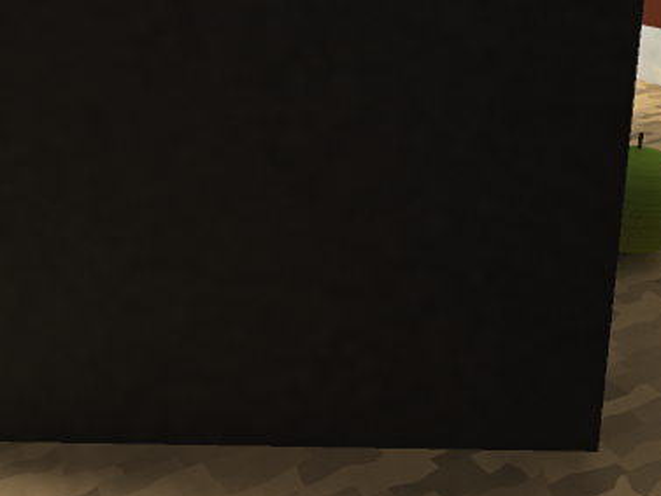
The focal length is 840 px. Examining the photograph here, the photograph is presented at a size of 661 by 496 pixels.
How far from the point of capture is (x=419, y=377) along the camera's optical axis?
312mm

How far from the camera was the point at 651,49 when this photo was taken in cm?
83.5

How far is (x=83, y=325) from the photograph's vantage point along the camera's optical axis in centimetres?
31.6

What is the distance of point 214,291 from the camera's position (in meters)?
0.30

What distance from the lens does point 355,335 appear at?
0.31 meters

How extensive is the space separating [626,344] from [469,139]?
0.549 ft

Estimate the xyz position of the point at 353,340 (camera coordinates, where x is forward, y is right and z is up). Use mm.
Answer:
(308, 9, -33)

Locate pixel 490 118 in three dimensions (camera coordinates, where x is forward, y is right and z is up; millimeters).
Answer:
(268, 52, 42)

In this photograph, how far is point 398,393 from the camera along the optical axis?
0.32 metres

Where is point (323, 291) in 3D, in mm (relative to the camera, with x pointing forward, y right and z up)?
(301, -2, -15)

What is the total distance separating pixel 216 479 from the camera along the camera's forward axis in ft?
1.03

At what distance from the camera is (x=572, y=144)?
0.27m

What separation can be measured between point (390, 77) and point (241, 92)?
0.160 feet

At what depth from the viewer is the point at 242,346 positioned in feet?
1.03
